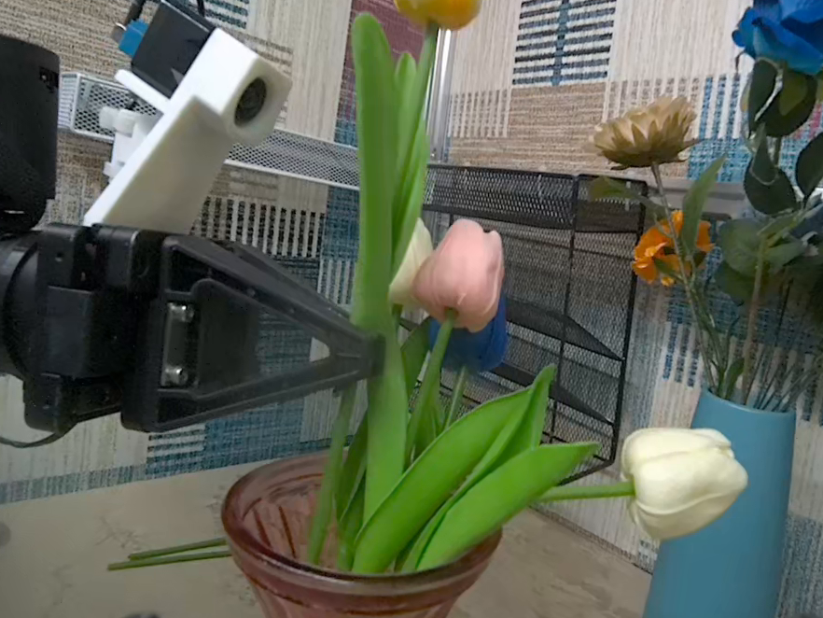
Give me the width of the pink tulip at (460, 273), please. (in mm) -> 30 millimetres
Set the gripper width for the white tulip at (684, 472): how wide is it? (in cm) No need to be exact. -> 4 centimetres
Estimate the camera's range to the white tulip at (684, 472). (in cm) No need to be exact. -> 22 centimetres
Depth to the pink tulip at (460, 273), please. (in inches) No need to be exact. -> 10 inches
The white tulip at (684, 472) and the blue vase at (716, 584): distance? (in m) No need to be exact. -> 0.33 metres
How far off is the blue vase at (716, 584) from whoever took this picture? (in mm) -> 483 millimetres
